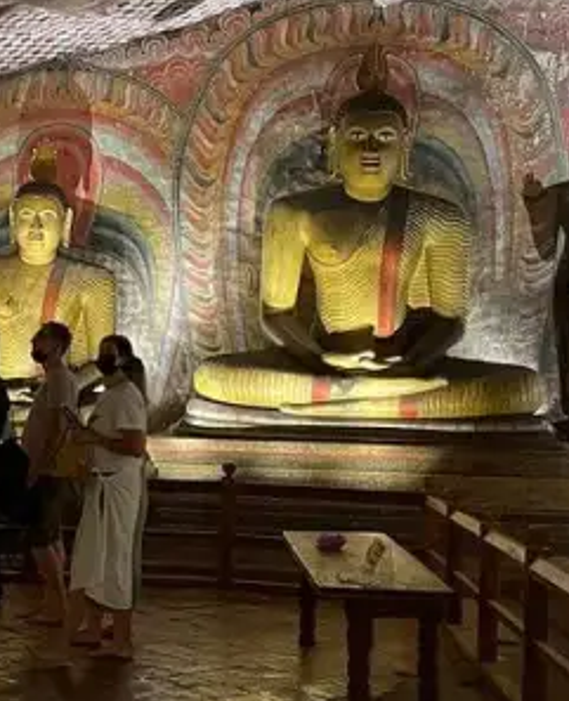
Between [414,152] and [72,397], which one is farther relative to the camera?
[414,152]

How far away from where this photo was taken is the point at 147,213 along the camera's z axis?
1124cm

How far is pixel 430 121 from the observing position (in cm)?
1114

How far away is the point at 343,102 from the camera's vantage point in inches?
426

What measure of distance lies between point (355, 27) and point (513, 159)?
4.86ft

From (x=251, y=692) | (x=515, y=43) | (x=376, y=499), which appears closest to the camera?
(x=251, y=692)

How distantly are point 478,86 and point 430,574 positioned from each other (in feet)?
20.5

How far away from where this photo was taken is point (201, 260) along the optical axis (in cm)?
1111

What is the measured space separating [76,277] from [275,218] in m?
1.45

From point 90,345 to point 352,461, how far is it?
231cm

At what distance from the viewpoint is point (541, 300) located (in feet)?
35.8

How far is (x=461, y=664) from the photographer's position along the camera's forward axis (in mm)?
6072

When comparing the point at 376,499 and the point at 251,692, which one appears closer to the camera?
the point at 251,692

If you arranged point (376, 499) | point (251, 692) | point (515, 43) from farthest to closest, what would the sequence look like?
point (515, 43) → point (376, 499) → point (251, 692)

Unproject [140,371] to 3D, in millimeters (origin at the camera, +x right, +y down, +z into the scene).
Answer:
(-622, 92, 6520)

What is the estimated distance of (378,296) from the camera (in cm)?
1058

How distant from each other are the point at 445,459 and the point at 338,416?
31.2 inches

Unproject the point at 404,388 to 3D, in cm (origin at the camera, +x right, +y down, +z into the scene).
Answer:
(75, 24, 957)

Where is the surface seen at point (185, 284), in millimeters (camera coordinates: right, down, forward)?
(-731, -487, 11132)

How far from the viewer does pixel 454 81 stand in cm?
1099

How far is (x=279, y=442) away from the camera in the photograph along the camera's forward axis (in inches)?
362

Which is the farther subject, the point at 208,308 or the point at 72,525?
the point at 208,308

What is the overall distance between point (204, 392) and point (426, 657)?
4.94 metres
